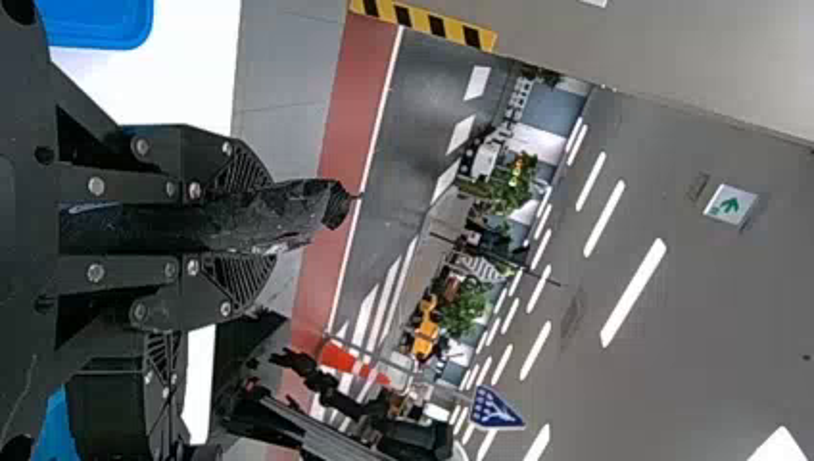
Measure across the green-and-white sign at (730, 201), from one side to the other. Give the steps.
Real size ≈ 22.3 cm
Edge pixels: (724, 221), (735, 189)
Size in pixels = √((735 − 724)² + (221 − 189)²) = 34 px
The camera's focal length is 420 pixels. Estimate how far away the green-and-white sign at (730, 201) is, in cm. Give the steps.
Distance from the camera = focal length × real size / size in pixels = 420 × 22.3 / 34 = 275.5 cm
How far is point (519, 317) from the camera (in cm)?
778.8
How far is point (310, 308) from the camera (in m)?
3.40
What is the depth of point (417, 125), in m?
3.98
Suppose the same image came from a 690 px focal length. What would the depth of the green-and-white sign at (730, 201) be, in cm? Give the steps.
Distance from the camera = focal length × real size / size in pixels = 690 × 22.3 / 34 = 452.6 cm
